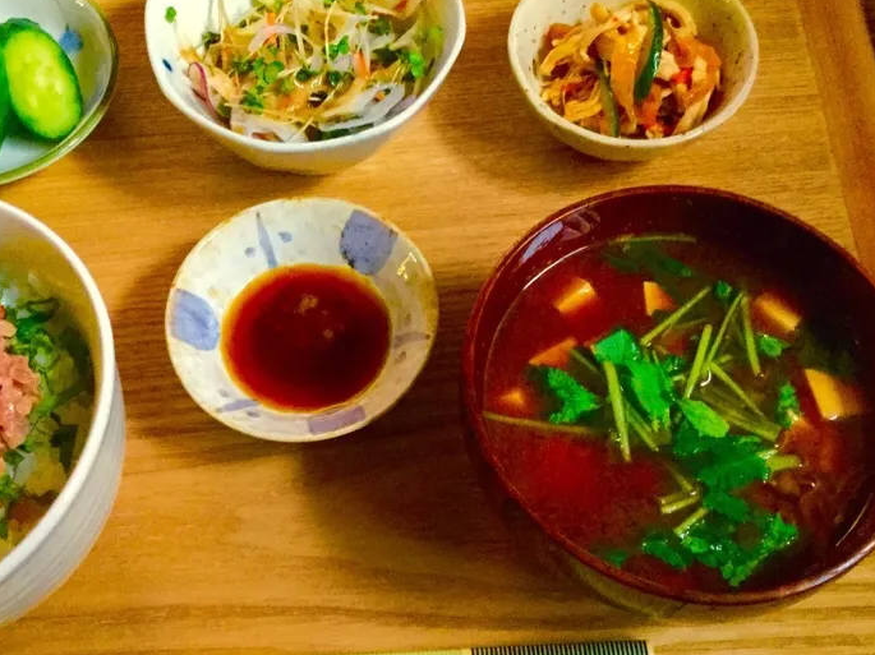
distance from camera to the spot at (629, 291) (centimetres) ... 35.3
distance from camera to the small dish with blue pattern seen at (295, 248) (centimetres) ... 39.0
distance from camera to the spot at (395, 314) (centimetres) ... 37.9
